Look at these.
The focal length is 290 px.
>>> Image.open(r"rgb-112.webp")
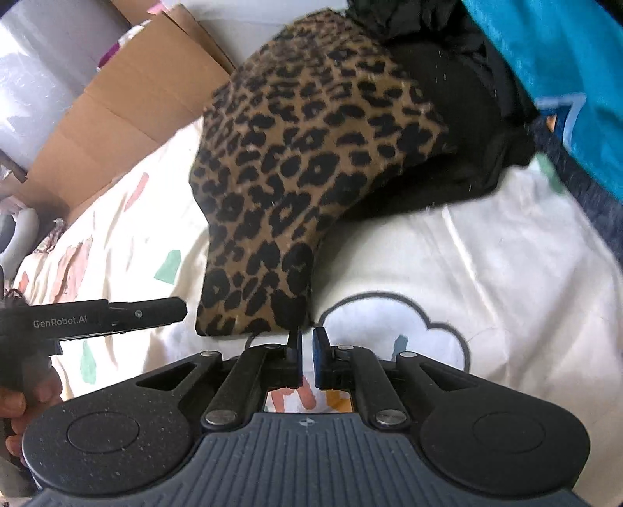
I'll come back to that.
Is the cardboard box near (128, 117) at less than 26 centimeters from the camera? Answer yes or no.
no
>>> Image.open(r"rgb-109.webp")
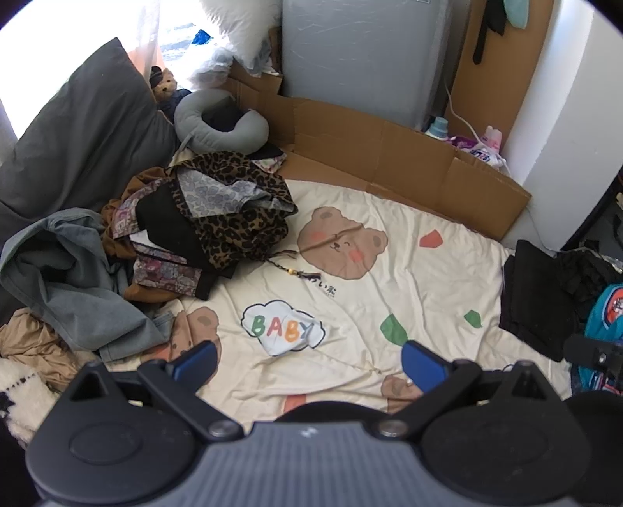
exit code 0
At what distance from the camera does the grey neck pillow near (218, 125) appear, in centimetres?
~74.8 centimeters
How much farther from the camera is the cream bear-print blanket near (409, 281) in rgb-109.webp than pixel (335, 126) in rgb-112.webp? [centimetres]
46.5 centimeters
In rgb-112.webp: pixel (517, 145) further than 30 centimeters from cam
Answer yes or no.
no
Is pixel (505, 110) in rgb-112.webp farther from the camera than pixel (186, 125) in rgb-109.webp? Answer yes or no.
no
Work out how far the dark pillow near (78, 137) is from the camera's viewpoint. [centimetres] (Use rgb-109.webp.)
~46.7 centimeters
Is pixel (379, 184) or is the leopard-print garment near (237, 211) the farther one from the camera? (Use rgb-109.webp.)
pixel (379, 184)
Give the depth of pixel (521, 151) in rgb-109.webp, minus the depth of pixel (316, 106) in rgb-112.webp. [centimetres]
42.9 centimeters
